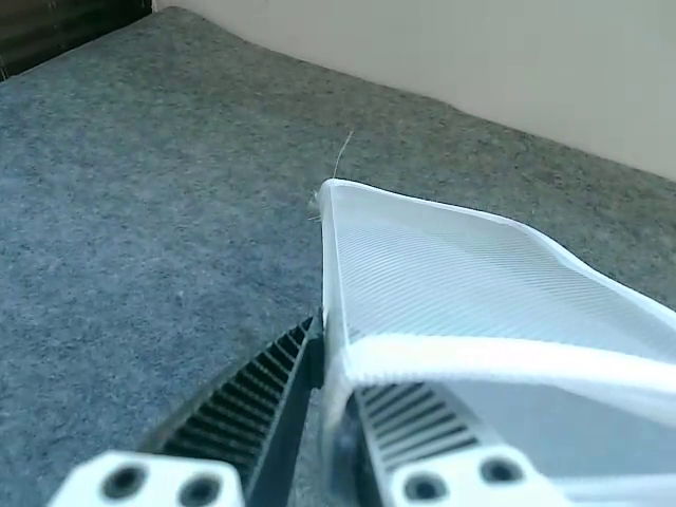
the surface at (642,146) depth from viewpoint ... 0.440 meters.
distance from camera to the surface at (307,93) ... 0.489 meters.
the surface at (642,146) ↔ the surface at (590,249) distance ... 0.141 meters.
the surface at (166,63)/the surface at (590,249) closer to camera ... The surface at (590,249).
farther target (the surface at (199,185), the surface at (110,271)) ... The surface at (199,185).
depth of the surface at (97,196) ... 0.357 meters.
